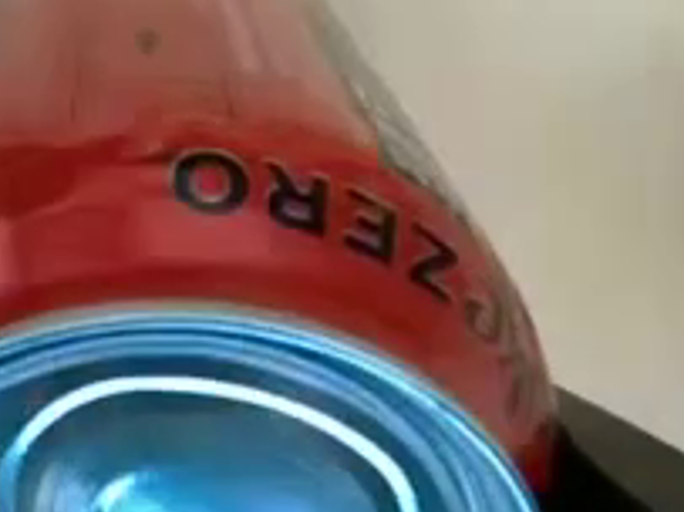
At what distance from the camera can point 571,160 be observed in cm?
24.5

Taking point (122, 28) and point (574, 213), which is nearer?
point (122, 28)

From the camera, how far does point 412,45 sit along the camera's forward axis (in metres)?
0.24

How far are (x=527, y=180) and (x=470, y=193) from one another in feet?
0.04

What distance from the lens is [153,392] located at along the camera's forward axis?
70 millimetres

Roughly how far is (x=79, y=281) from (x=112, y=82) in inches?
0.83

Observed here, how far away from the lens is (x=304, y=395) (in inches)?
2.83

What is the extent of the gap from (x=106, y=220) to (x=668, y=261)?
19.8 cm

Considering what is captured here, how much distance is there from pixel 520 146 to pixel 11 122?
0.582ft

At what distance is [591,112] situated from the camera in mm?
243

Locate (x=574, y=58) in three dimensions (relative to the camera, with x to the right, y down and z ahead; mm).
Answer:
(45, -40, 241)

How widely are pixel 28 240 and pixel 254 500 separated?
24 mm

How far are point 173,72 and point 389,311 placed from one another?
2.5 cm

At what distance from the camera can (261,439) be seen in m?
0.07

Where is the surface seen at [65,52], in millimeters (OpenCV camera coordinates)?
(-22, -17, 88)

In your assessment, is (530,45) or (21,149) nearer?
(21,149)

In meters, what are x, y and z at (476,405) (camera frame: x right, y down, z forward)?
(0.008, 0.010, 0.076)

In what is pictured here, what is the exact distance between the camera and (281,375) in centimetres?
7.1

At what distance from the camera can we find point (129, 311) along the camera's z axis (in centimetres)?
6.6

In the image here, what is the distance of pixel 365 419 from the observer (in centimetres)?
7.4

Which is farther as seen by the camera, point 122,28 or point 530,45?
point 530,45
